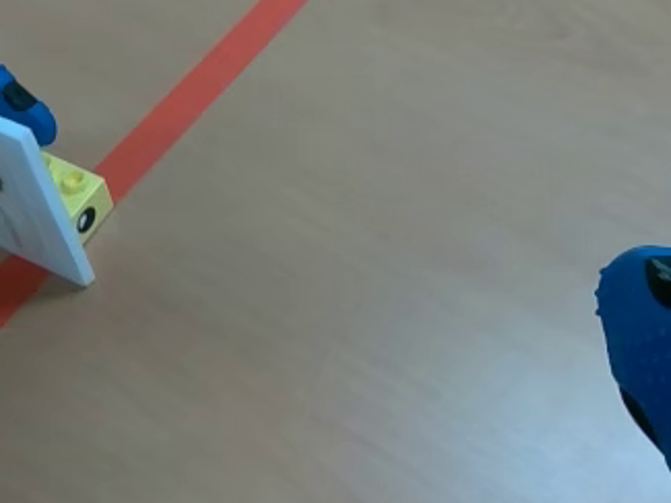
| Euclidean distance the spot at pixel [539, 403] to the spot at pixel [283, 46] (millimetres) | 209 |
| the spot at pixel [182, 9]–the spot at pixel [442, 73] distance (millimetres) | 135 |
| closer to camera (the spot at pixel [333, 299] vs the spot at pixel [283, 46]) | spot at pixel [333, 299] |
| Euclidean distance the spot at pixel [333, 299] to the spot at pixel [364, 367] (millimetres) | 31 |
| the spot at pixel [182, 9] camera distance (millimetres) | 408 |
